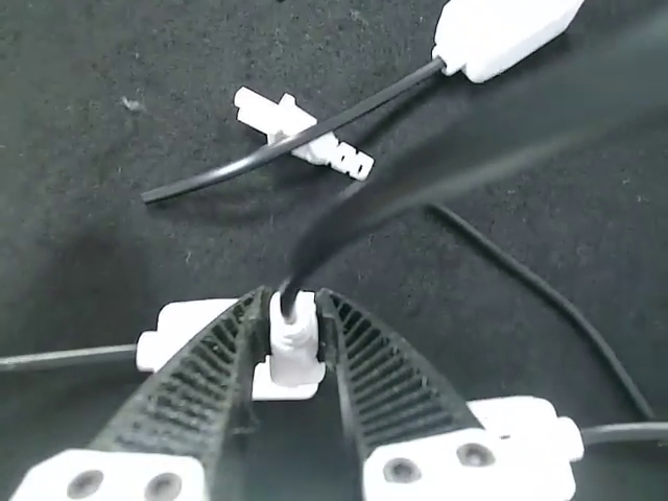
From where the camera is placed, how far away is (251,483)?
0.493 feet

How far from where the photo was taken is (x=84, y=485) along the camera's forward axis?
7.1 cm

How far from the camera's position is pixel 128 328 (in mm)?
165

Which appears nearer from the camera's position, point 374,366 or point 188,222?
point 374,366

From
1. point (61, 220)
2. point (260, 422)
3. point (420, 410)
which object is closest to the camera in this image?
point (420, 410)

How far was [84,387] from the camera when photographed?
16.0cm

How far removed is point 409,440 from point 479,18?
15.2 centimetres

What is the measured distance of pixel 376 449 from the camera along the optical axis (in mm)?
78

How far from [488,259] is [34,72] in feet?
0.633

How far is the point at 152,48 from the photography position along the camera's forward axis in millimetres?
194

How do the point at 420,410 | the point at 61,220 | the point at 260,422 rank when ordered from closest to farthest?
the point at 420,410
the point at 260,422
the point at 61,220

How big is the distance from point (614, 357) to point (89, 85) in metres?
0.216

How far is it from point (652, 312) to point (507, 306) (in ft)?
0.157

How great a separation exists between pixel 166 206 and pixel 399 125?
92mm

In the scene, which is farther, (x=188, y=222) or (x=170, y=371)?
(x=188, y=222)

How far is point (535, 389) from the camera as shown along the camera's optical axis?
154mm

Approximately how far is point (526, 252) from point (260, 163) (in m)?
0.097

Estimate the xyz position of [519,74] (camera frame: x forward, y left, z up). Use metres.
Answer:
(0.185, -0.074, 0.065)

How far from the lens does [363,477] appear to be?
0.072 meters

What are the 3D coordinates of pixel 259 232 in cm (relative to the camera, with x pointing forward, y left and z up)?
(17.2, 2.5, 0.4)

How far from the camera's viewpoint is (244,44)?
19.3 cm

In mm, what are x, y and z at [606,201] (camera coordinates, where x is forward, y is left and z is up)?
(170, -99, 14)
